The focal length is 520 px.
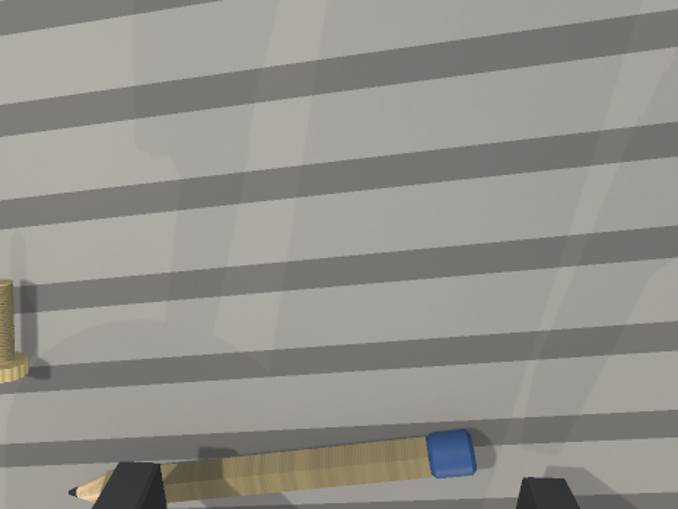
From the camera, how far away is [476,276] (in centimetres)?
11.2

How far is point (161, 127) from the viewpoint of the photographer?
0.362 feet

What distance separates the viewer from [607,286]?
0.359 ft

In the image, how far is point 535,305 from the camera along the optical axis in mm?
112

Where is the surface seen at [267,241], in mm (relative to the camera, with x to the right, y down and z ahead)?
(-16, -3, 114)

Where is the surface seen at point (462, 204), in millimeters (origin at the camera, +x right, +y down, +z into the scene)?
(26, -10, 108)

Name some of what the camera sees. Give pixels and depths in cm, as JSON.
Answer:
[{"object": "bolt", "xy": [6, 353], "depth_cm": 12.1}, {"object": "pencil", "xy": [311, 468], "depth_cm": 11.7}]

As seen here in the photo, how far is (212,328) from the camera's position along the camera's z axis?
0.396 ft

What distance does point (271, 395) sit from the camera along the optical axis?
12.3 cm

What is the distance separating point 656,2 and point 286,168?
7.7 centimetres

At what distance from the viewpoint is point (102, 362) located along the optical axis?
0.413 feet

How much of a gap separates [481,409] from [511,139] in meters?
0.060

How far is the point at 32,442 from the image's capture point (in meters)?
0.134
